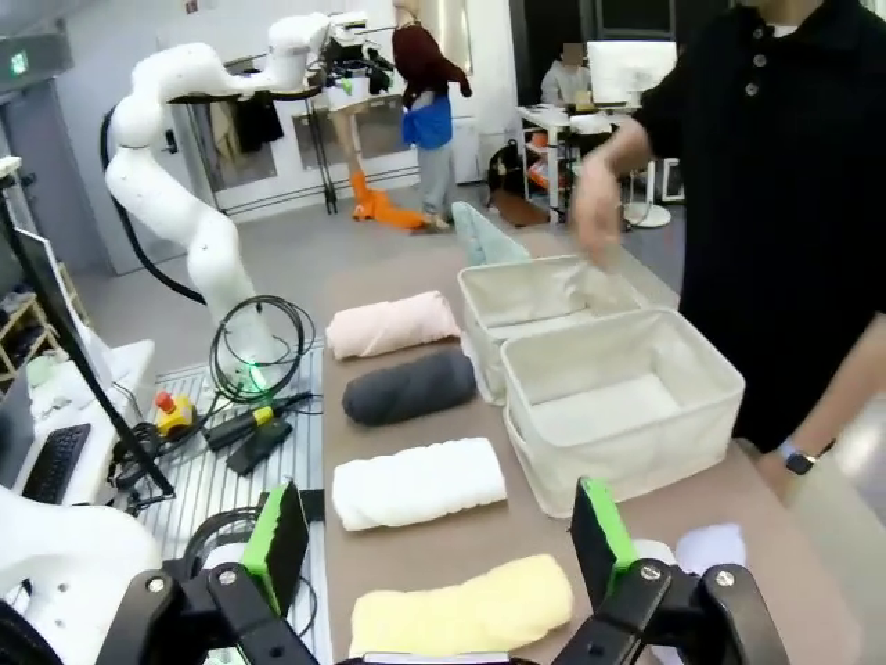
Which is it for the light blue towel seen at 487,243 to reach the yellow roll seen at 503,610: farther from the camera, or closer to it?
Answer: closer
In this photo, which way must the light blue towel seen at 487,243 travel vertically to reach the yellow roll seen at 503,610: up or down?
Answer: down
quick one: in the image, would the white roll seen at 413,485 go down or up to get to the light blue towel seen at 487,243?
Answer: up
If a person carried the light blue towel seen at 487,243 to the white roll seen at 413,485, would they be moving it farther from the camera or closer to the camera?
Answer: closer
